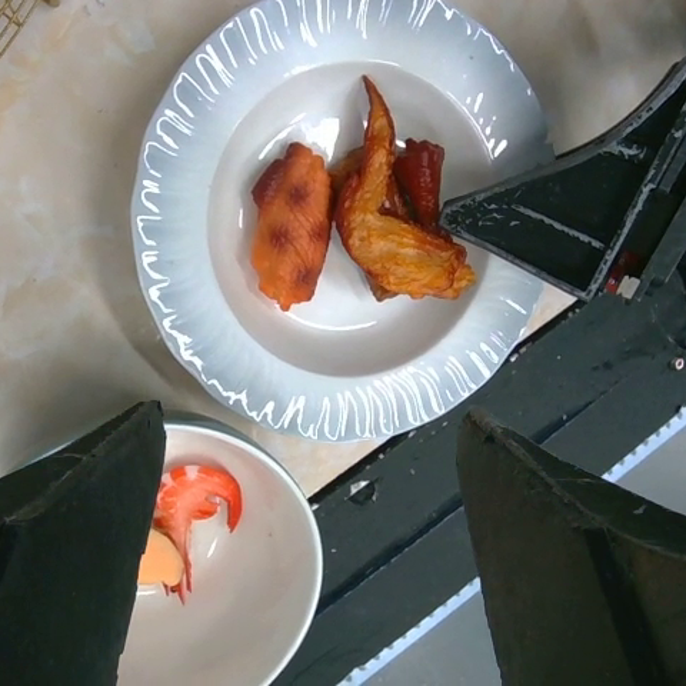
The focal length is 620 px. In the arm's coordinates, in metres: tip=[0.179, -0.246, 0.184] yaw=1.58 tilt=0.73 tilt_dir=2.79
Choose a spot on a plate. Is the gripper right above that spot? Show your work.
Plate: at (350, 368)
Going straight down, the gripper lands at: (212, 327)
Offset right in the image ≈ 0.072 m
Offset up in the image ≈ -0.027 m
Image right, in the arm's axes = (cos(yaw), sin(yaw)) = (cos(1.58), sin(1.58)) = (-0.009, 1.000)
Image up, in the arm's axes = (-sin(yaw), cos(yaw)) = (-1.000, -0.009)
Move = offset right × image right + offset up × image up = 0.072 × (-0.009, 1.000) + (-0.027) × (-1.000, -0.009) = (0.026, 0.072) m
Target = tip + move = (0.179, -0.246) + (0.026, 0.072) = (0.205, -0.174) m
Length of the move = √(0.026² + 0.072²) = 0.077 m
Lined up (within 0.02 m)? 0.077 ≥ 0.02, so no
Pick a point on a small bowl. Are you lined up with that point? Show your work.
Small bowl: at (220, 639)
Going straight down, the gripper lands at: (212, 327)
Offset right in the image ≈ -0.001 m
Offset up in the image ≈ -0.157 m
Image right, in the arm's axes = (cos(yaw), sin(yaw)) = (cos(1.58), sin(1.58)) = (-0.009, 1.000)
Image up, in the arm's axes = (-sin(yaw), cos(yaw)) = (-1.000, -0.009)
Move = offset right × image right + offset up × image up = -0.001 × (-0.009, 1.000) + (-0.157) × (-1.000, -0.009) = (0.157, 0.000) m
Target = tip + move = (0.179, -0.246) + (0.157, 0.000) = (0.336, -0.246) m
Length of the move = √(0.157² + 0.000²) = 0.157 m
Lined up (within 0.02 m)? 0.157 ≥ 0.02, so no
